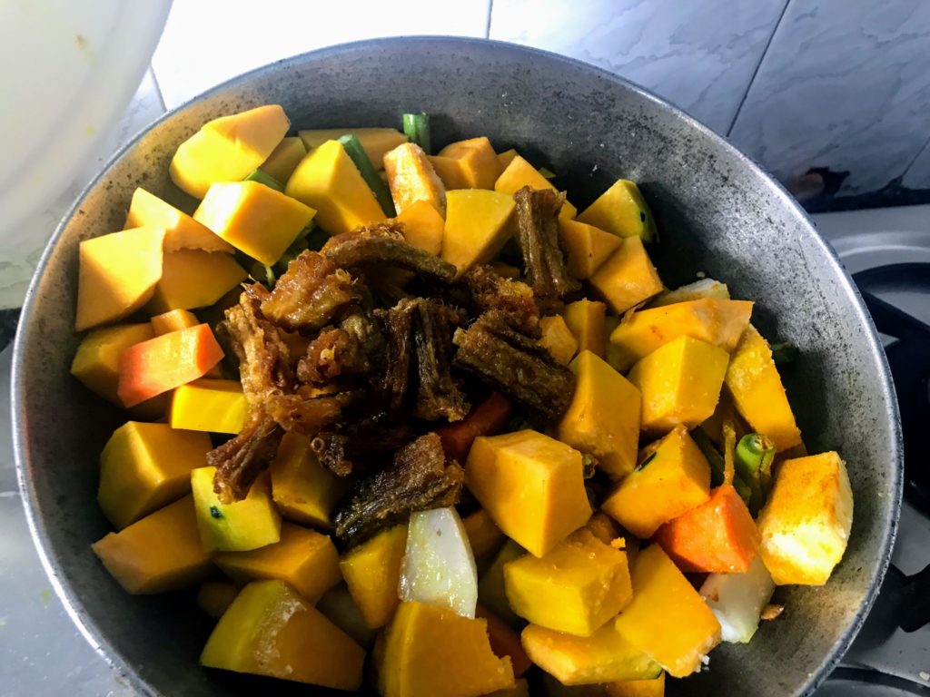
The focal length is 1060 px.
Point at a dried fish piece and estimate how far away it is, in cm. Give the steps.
Pixel: (401, 490)
Edges: (336, 533), (454, 461)
Apparent size = sqrt((454 - 336)^2 + (533 - 461)^2) = 138 px
Actual size ≈ 4.3 cm
Distance = focal length * actual size / apparent size = 1060 * 4.3 / 138 = 33.0 cm
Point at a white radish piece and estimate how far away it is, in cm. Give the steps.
Pixel: (439, 563)
Edges: (427, 510), (457, 613)
Apparent size = sqrt((457 - 427)^2 + (613 - 510)^2) = 107 px
Actual size ≈ 3.3 cm
Distance = focal length * actual size / apparent size = 1060 * 3.3 / 107 = 32.7 cm
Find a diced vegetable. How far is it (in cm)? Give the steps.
Pixel: (681, 324)
Edges: (610, 339), (751, 311)
Apparent size = sqrt((751 - 610)^2 + (339 - 311)^2) = 144 px
Actual size ≈ 5.0 cm
Distance = focal length * actual size / apparent size = 1060 * 5.0 / 144 = 36.8 cm
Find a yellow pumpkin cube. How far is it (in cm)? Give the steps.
Pixel: (281, 640)
Edges: (217, 623), (363, 662)
Apparent size = sqrt((363 - 217)^2 + (662 - 623)^2) = 151 px
Actual size ≈ 4.6 cm
Distance = focal length * actual size / apparent size = 1060 * 4.6 / 151 = 32.3 cm
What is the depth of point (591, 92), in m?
0.398
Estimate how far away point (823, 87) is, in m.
0.462
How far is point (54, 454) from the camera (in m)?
0.326
